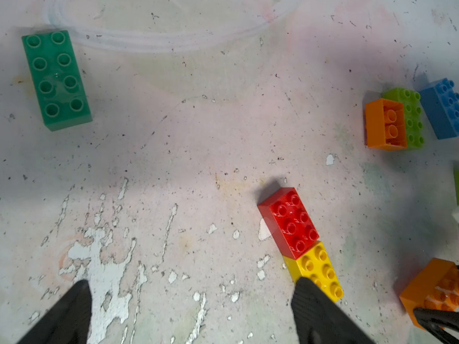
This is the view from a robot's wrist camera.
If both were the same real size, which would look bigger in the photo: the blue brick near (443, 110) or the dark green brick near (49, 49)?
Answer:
The dark green brick.
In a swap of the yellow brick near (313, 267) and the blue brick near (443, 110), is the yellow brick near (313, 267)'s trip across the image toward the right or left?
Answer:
Right.
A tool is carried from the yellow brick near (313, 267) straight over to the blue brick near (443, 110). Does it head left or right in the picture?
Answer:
Right.
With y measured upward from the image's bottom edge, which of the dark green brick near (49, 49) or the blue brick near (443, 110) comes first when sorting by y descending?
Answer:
The dark green brick.
